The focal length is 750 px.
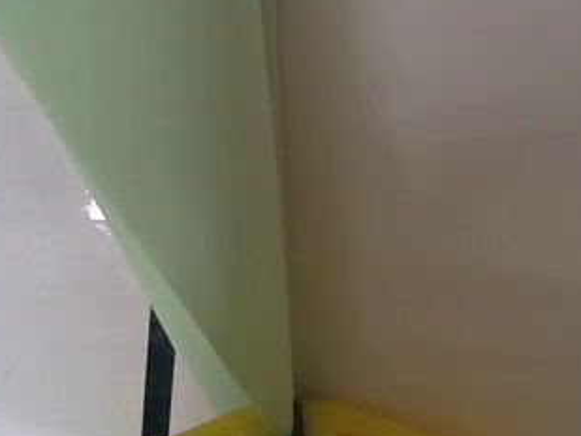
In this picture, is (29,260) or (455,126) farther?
(29,260)

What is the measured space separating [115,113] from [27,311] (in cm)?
3.4

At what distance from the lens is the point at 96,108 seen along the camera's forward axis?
8.5cm

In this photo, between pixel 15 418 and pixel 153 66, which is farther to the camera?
pixel 15 418

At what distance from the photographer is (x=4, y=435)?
0.363 feet

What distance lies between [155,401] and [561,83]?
64mm

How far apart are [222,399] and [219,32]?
0.04 meters

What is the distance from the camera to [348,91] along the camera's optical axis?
3.11 inches

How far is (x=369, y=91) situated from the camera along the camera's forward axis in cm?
7.8

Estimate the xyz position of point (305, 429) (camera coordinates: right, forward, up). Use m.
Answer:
(0.002, 0.082, -0.023)

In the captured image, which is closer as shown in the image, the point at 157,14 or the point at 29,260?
the point at 157,14

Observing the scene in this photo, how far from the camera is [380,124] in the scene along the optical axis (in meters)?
0.08

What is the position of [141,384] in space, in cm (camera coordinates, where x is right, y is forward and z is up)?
(-2.0, 10.0, -2.2)

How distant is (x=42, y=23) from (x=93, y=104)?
0.036ft

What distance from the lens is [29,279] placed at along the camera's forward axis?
100 mm

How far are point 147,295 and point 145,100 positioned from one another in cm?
2.6

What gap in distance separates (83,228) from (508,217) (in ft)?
0.17

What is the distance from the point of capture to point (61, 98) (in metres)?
0.09

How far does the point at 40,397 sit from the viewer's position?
0.11 m

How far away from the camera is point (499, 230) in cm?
7.9

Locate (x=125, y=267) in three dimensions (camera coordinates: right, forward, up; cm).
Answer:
(-2.1, 9.5, -0.6)
